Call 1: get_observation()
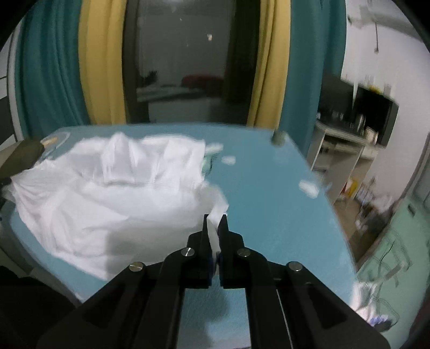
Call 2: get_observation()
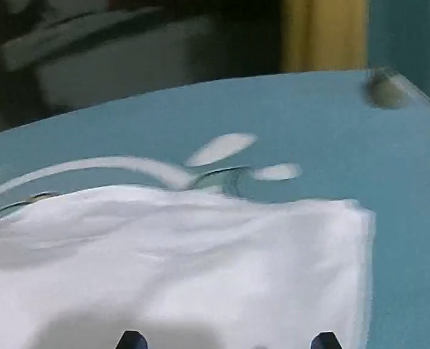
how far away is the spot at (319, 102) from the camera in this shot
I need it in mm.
404 mm
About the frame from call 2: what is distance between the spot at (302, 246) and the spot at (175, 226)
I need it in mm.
86 mm
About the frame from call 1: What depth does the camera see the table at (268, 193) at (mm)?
259 mm
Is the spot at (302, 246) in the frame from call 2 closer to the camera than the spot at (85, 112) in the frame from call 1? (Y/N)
Y
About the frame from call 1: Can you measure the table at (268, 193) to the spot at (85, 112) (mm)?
888 mm
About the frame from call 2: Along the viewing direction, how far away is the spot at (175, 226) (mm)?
245 mm
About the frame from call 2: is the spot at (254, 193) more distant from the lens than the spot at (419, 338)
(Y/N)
Y
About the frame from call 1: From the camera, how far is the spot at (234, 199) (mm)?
244 mm
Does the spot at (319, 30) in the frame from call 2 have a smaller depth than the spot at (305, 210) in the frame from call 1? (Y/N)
N
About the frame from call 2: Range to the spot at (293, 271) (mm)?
198 mm
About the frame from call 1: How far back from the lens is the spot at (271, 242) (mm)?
180 mm
